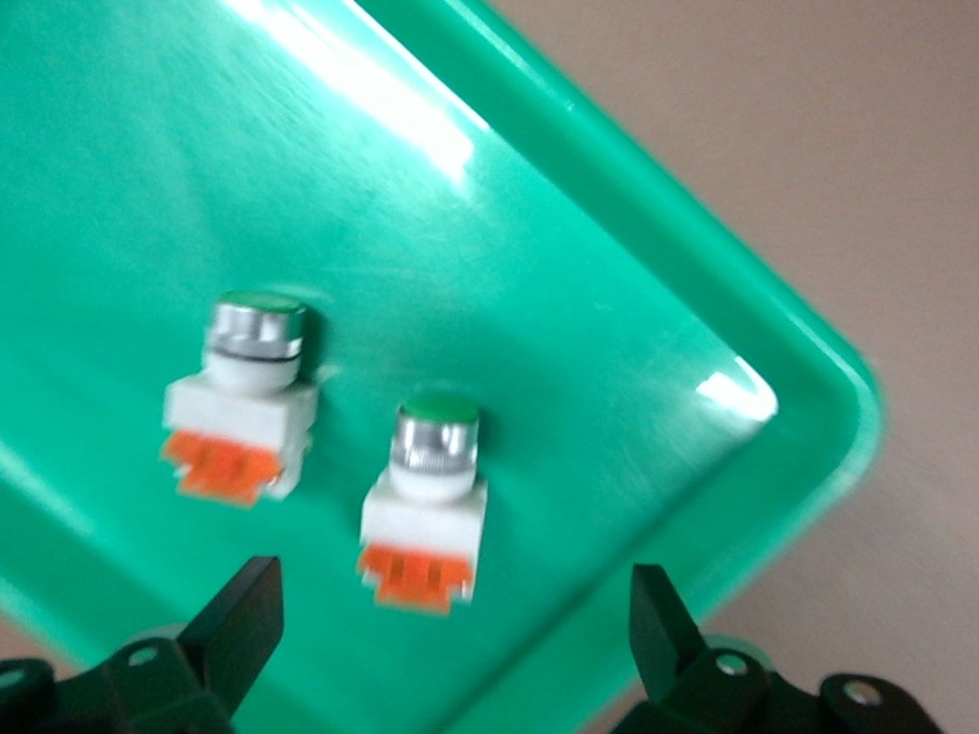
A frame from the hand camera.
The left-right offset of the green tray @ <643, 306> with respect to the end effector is 0.059 metres right.
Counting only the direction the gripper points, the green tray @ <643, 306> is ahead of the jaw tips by 0.038 metres.
